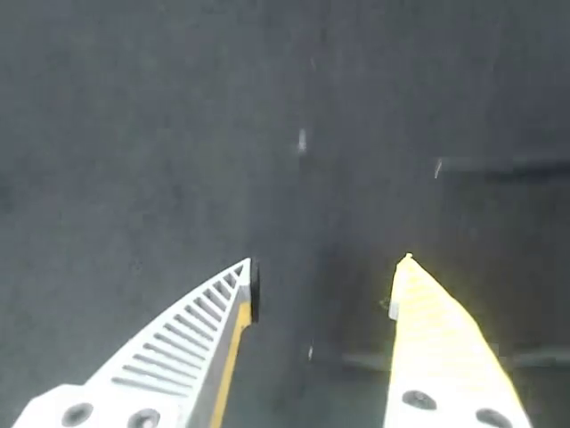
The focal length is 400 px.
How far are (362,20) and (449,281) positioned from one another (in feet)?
0.376

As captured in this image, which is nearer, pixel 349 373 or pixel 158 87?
pixel 349 373

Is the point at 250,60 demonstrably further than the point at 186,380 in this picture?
Yes

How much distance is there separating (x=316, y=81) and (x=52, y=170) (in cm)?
12.2

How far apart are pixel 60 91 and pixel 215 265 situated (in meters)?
0.107

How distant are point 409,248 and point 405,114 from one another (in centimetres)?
5.5

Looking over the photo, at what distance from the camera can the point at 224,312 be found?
104mm

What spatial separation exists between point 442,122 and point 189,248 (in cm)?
11.7

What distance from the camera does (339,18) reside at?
0.575 feet

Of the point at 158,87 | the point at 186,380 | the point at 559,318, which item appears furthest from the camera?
the point at 158,87

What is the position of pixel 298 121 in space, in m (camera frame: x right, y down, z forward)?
(0.010, -0.037, 0.172)

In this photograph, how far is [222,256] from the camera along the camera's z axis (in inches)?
6.63

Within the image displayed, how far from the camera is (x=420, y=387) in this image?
0.075 meters

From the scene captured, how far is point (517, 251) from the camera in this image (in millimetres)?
159

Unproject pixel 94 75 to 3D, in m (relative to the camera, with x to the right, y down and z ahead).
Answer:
(-0.081, -0.060, 0.183)

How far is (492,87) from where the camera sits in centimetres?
16.7

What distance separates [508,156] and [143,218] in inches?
6.01

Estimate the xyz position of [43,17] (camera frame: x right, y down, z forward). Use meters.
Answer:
(-0.108, -0.089, 0.188)

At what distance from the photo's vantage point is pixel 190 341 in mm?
95

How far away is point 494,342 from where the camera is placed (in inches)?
6.13

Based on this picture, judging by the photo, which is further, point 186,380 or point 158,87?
point 158,87

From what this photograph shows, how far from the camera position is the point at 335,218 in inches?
6.55

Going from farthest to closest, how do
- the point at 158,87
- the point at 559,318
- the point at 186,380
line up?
the point at 158,87, the point at 559,318, the point at 186,380
